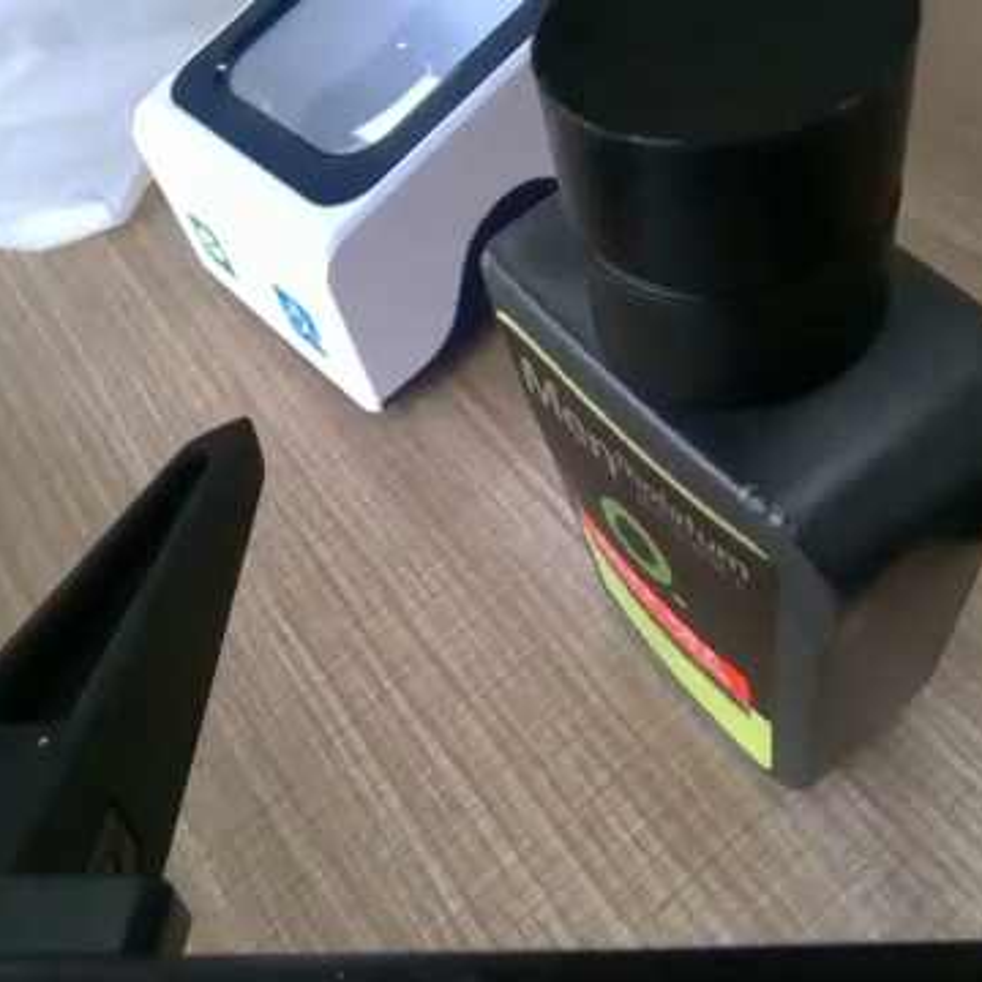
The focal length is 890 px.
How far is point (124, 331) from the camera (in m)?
0.27
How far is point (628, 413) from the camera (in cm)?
9.9
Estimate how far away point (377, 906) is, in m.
0.17
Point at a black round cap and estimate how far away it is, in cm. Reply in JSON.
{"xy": [724, 99], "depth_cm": 6.6}
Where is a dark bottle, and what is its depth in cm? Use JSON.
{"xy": [792, 410], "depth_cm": 9.1}
